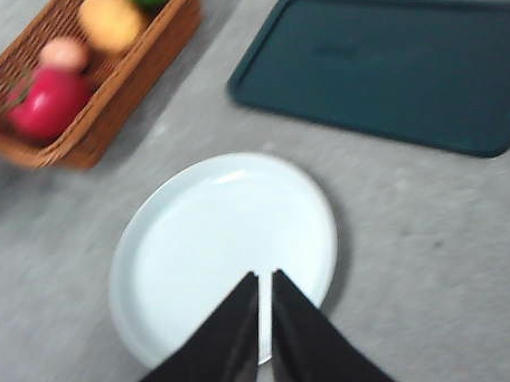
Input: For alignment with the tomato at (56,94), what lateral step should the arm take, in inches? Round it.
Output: left by 8 inches
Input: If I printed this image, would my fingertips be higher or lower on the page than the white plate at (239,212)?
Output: lower
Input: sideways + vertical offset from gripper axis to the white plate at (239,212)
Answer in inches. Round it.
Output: left by 1 inch, then down by 5 inches
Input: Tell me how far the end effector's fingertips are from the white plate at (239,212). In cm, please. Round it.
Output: approx. 30 centimetres
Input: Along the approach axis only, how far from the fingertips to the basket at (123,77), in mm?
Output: approx. 376 millimetres
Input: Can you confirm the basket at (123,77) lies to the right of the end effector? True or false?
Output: false
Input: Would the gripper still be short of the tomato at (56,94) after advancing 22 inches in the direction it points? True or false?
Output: false
